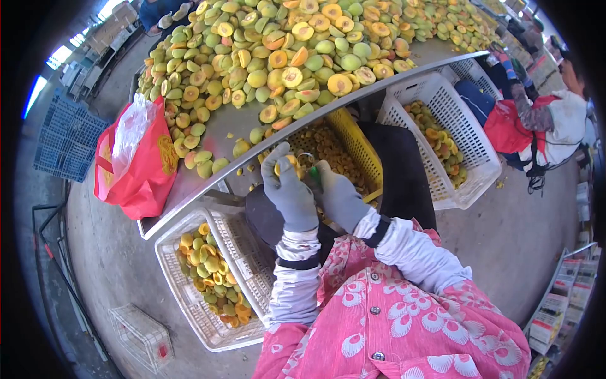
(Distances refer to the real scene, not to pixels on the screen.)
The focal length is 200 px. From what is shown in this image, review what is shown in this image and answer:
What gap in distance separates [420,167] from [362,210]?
256 mm

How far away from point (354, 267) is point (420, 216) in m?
0.23

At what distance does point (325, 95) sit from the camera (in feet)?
1.60

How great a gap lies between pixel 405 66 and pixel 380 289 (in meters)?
0.65

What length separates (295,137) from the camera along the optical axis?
36.35 inches

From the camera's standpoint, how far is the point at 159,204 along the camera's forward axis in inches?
19.90

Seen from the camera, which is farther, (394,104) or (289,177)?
(394,104)

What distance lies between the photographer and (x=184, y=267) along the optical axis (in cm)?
69.7

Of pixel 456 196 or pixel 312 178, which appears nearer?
pixel 312 178

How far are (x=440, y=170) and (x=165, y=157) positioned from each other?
857 mm

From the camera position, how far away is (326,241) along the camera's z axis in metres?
0.39

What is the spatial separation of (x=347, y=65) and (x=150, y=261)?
1.60m

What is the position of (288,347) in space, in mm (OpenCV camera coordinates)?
(-34, 229, 232)

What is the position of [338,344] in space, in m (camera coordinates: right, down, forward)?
(0.036, 0.188, 0.197)

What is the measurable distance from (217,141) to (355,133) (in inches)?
18.32

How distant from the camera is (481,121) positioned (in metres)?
0.55

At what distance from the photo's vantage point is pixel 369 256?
41.5cm

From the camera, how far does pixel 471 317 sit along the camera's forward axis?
5.52 inches

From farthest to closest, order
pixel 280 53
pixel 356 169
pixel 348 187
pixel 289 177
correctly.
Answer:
pixel 356 169
pixel 280 53
pixel 348 187
pixel 289 177

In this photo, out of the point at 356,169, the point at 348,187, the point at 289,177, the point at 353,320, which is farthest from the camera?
the point at 356,169

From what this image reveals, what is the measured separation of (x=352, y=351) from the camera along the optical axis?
169 millimetres

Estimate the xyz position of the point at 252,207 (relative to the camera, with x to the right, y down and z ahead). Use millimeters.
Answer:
(-162, 25, 520)
